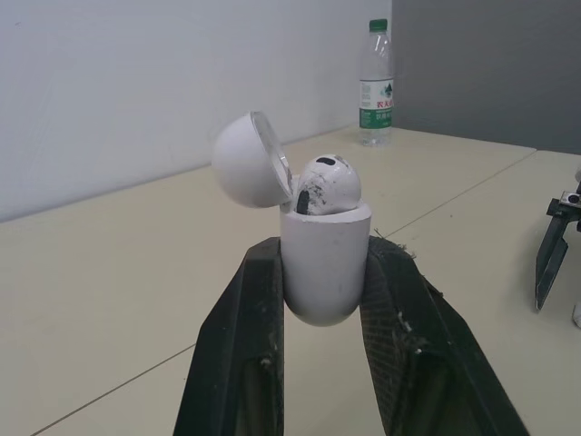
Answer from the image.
Of pixel x=472, y=210 and pixel x=251, y=180, the one farther from the camera is pixel x=472, y=210.
The actual distance between pixel x=251, y=180 and the small glossy white earbud case located at x=324, y=264 is close to 23 millimetres.
Between pixel x=51, y=219 and pixel x=273, y=173, the one more in the foreground is pixel x=273, y=173.
The camera is separated from the small glossy white earbud case located at x=324, y=264 by 76 millimetres.
Along the camera's viewing axis, pixel x=379, y=380 is 71 millimetres out.
Between pixel x=333, y=120 and pixel x=259, y=179, the greater distance from the camera belongs to pixel x=333, y=120.
